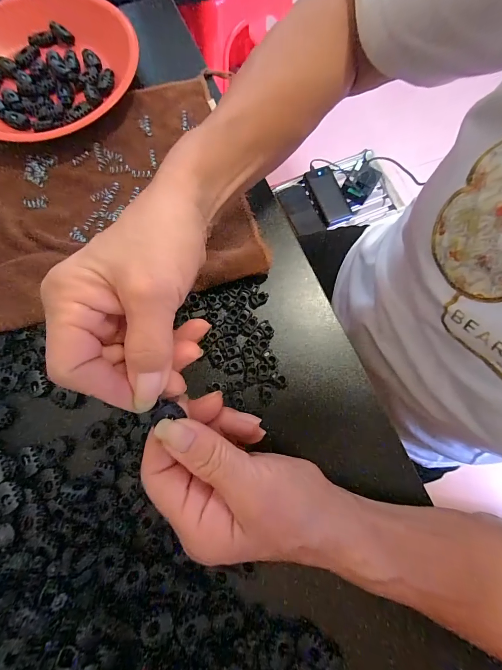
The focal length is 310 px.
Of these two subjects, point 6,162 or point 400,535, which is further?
point 6,162

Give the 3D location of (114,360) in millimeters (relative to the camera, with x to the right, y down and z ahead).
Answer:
(-77, 14, 166)

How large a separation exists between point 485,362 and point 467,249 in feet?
0.26

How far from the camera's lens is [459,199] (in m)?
0.21

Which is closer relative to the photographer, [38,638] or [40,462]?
[38,638]

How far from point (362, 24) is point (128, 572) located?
0.41m

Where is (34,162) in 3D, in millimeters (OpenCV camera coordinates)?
(-213, -169, 274)

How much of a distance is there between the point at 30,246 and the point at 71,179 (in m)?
0.08

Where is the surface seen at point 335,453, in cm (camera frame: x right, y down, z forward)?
(7.0, 10.0, 27.3)

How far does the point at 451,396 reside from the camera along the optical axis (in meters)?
0.26

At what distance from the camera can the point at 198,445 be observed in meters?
0.16

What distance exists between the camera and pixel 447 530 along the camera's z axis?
20.6 cm

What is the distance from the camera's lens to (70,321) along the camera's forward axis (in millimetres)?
134

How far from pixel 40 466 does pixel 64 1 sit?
1.521 feet

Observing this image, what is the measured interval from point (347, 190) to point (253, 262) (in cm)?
63.9

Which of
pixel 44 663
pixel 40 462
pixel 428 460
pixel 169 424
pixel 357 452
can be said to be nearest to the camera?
pixel 169 424

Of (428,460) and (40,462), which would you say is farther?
(428,460)

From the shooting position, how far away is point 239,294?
26.6 cm

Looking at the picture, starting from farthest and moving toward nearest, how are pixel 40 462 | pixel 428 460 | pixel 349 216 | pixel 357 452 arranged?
pixel 349 216 > pixel 428 460 > pixel 357 452 > pixel 40 462

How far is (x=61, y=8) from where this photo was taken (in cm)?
29.7

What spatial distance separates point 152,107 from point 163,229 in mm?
246

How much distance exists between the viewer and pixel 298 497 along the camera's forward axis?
0.16 metres

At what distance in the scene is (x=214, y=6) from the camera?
70.8 cm
